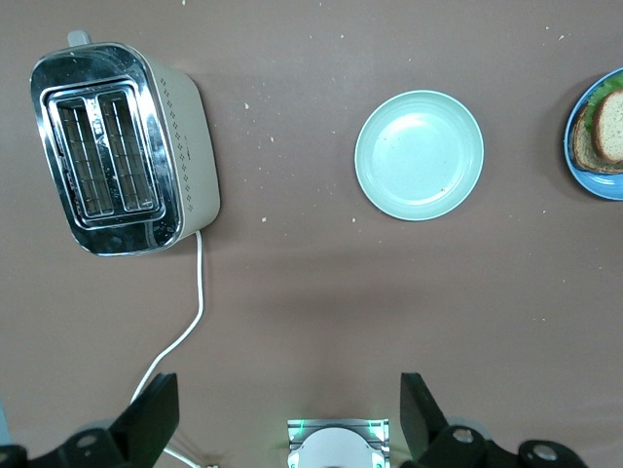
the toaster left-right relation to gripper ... Left
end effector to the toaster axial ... 31.0 centimetres
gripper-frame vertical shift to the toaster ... Up by 14.8 centimetres
